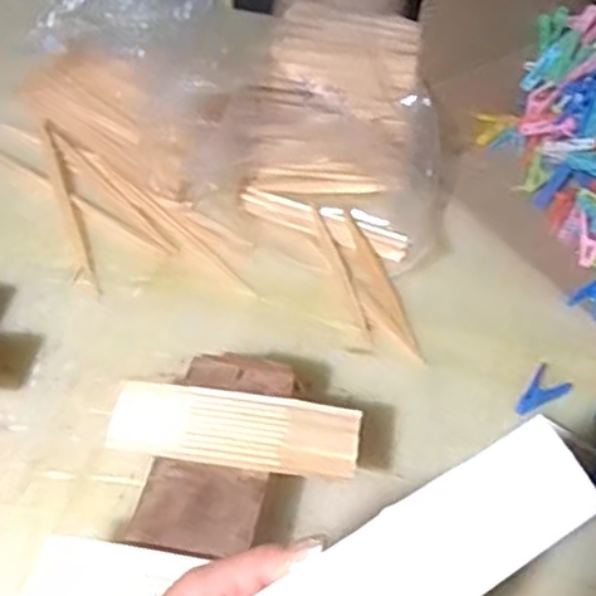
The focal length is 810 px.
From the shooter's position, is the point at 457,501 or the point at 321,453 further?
the point at 321,453

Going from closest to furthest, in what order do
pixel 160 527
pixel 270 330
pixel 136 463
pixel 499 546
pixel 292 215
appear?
pixel 499 546 < pixel 160 527 < pixel 136 463 < pixel 270 330 < pixel 292 215

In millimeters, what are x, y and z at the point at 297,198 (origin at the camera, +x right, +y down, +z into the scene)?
(0, -101, 815)

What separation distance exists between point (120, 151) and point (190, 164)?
135 millimetres

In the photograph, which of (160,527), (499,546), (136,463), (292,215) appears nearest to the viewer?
(499,546)

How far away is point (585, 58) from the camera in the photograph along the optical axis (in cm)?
83.6

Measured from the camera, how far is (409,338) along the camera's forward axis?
0.717 m

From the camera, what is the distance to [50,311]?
727mm

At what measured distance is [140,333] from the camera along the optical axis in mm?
709

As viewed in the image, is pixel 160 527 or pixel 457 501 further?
pixel 160 527

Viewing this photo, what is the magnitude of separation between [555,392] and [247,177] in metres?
0.370

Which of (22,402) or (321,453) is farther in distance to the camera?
(22,402)

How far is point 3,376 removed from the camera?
68.2 centimetres

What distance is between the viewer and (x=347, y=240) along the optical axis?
778 millimetres

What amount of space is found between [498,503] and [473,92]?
0.569m

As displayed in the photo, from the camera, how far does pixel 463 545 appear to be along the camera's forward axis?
36.0 cm

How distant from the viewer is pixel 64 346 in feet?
2.308

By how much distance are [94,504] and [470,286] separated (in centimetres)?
38.2

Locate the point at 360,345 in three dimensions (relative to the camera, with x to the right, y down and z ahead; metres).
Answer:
(0.055, 0.042, 0.710)

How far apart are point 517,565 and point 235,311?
414mm

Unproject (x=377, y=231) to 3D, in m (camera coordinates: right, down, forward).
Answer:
(0.078, -0.065, 0.785)

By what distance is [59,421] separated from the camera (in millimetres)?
663

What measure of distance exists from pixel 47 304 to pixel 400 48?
1.465 ft
